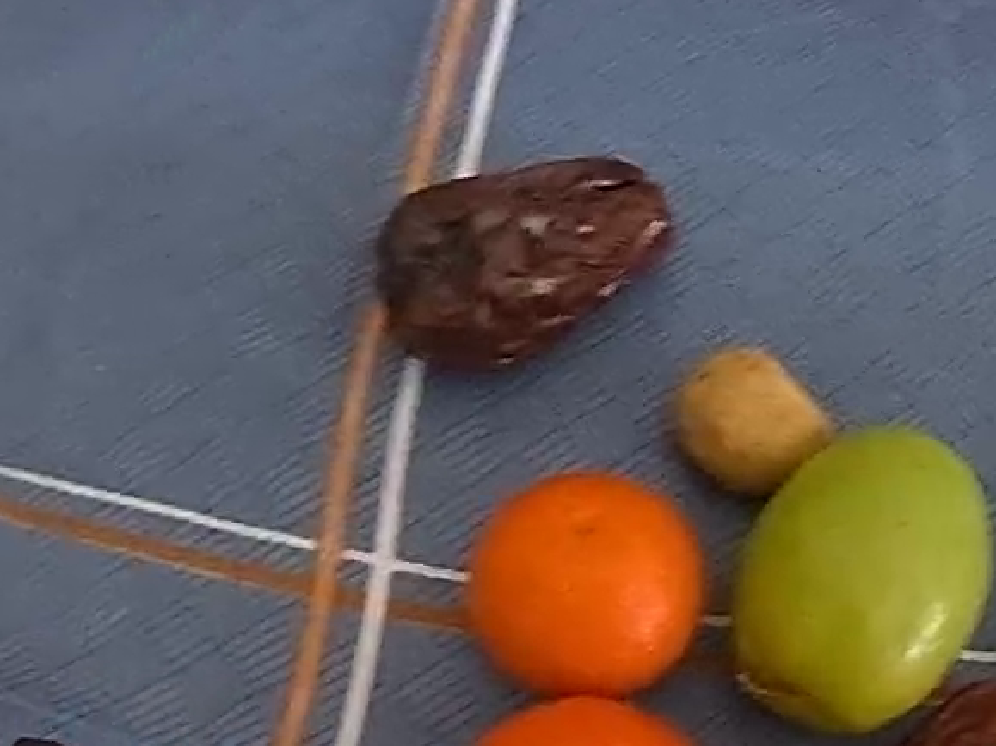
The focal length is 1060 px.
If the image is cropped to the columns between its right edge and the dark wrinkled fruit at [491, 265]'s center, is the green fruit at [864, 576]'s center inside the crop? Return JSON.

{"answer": "yes"}

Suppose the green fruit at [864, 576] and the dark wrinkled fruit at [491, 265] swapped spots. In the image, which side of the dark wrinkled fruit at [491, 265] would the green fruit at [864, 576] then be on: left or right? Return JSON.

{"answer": "left"}

